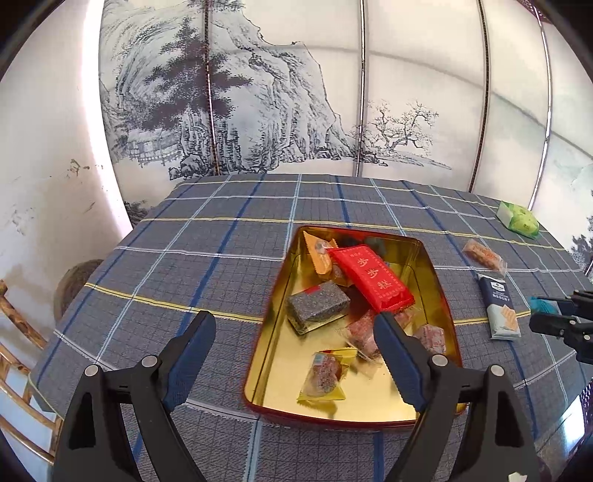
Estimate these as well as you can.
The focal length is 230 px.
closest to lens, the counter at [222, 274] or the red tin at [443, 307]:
red tin
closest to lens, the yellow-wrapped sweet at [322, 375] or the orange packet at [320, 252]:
yellow-wrapped sweet
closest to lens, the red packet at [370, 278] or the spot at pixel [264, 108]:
red packet at [370, 278]
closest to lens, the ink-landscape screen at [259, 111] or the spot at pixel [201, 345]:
spot at pixel [201, 345]
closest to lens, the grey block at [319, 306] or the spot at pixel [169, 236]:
grey block at [319, 306]
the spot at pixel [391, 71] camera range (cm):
52.0
